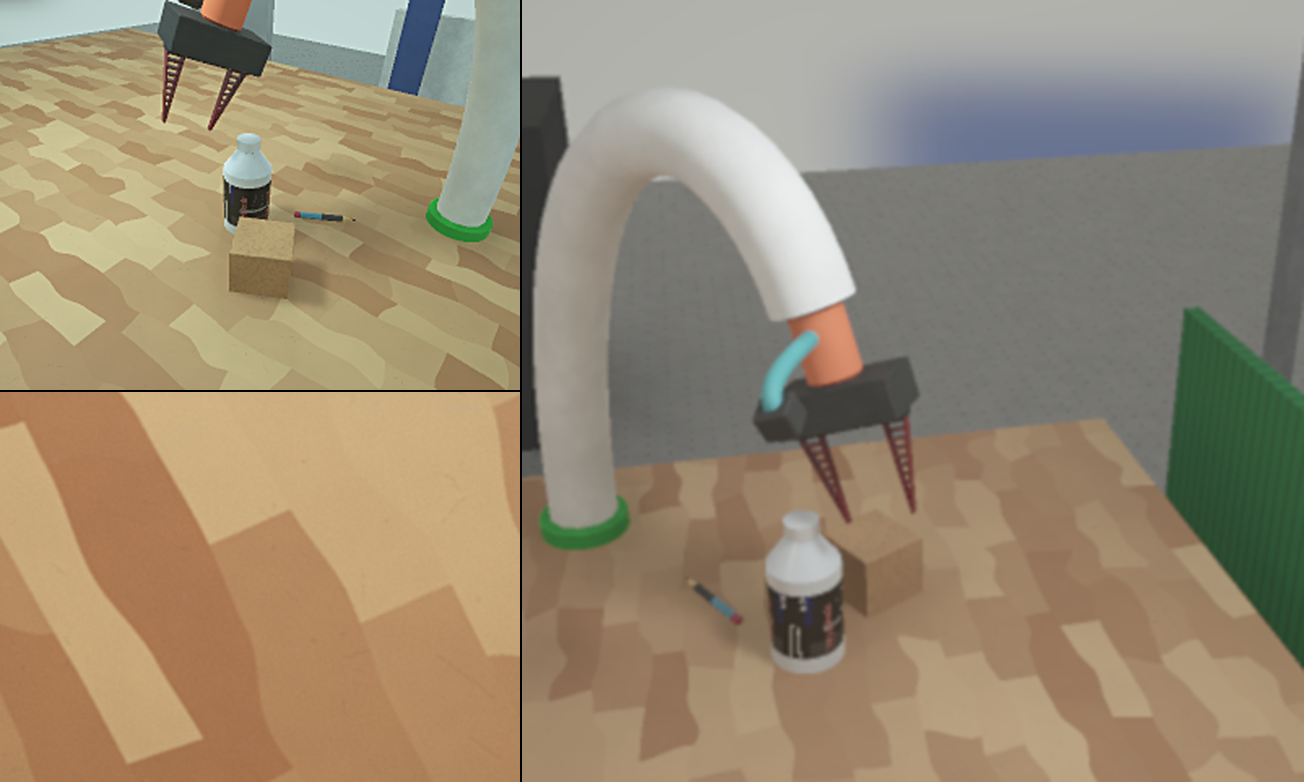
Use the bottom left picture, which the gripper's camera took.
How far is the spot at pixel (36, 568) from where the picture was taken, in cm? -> 37.6 cm or so.
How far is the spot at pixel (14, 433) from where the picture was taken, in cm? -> 35.9 cm or so.
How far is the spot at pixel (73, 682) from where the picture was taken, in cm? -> 38.8 cm or so.
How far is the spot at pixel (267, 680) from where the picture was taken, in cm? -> 34.8 cm or so.
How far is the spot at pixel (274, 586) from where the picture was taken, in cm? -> 33.2 cm or so.
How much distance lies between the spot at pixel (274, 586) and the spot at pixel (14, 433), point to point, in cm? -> About 10.4 cm.
